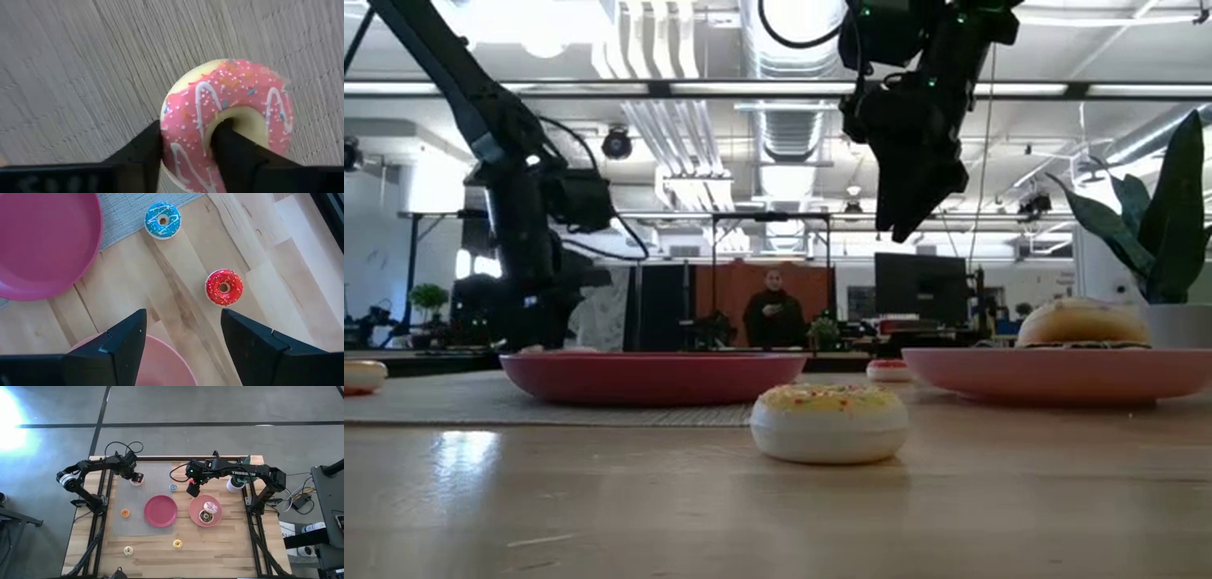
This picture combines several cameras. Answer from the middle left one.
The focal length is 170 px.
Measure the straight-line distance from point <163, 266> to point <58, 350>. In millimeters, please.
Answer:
190 millimeters
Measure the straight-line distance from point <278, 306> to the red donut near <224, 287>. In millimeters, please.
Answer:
88 millimeters
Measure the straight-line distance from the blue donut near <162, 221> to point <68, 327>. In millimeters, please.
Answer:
198 millimeters
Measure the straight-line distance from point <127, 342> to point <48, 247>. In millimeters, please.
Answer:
244 millimeters
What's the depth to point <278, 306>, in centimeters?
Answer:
24.3 centimeters
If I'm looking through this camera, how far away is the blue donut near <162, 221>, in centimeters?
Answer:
22.9 centimeters
